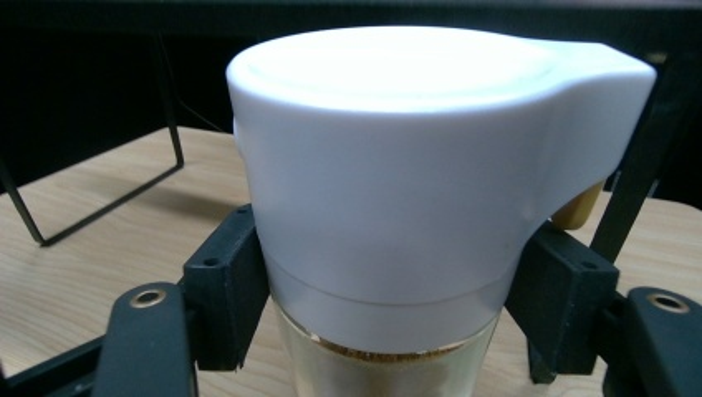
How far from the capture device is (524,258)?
0.269 ft

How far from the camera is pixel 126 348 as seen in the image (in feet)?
0.175

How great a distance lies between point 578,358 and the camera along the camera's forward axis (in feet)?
0.234

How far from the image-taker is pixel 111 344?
0.054 m

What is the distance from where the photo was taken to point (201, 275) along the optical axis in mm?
68

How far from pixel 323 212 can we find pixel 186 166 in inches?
17.65

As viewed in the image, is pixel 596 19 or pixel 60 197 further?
pixel 60 197

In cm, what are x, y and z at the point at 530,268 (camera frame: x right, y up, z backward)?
(4.0, -1.6, -8.0)

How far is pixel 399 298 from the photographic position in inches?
2.48

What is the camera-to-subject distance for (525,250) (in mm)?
81

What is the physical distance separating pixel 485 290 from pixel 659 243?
351mm

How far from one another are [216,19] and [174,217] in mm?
245

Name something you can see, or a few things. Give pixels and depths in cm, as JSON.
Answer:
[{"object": "white cap", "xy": [398, 166], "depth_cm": 5.0}]

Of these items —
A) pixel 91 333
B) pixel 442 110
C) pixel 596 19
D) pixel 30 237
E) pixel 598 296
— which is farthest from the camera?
pixel 30 237

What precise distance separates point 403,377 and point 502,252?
3.4 cm

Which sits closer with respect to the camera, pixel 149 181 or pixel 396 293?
pixel 396 293

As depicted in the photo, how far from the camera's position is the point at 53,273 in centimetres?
28.2

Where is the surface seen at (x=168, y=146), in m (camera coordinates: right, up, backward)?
(-0.260, 0.074, -0.512)
